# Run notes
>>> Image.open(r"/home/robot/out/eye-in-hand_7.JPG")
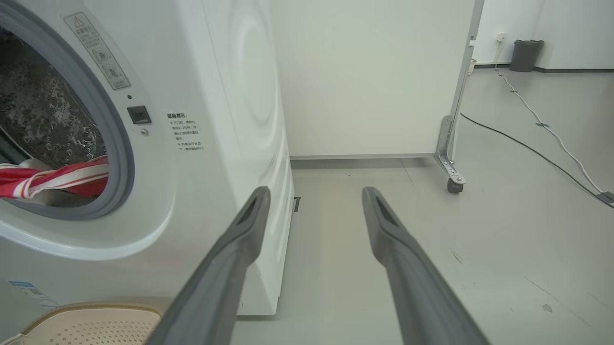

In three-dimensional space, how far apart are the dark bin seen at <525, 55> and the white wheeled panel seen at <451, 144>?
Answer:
236.4 cm.
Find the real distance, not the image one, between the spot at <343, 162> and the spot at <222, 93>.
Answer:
83.6 cm.
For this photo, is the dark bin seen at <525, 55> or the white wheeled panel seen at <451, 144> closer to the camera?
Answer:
The white wheeled panel.
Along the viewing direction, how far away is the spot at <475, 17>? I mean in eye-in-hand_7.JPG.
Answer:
65.8 cm.
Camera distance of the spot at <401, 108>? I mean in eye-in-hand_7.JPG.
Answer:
82.4 cm.
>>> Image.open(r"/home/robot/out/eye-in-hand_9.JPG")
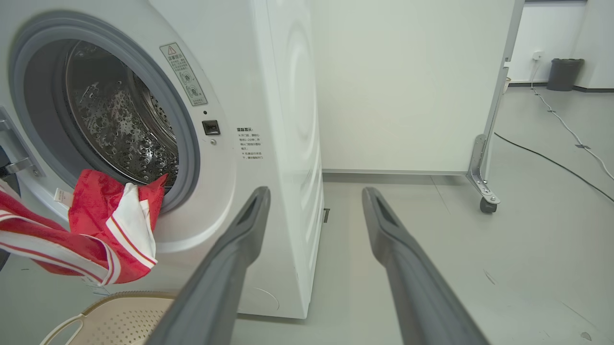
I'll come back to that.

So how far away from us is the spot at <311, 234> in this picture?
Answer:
58.5 cm.
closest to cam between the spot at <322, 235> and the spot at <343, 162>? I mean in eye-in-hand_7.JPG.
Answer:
The spot at <322, 235>.
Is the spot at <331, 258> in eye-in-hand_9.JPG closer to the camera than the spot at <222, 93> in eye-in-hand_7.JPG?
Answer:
No.
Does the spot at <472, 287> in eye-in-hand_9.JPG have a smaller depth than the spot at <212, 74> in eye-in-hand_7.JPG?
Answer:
No.
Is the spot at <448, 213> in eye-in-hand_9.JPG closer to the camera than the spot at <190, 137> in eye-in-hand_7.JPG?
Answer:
No.
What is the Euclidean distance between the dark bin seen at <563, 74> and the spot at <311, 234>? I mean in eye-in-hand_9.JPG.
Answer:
324.9 cm.
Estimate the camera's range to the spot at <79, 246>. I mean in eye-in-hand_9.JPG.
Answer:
28.2 cm.
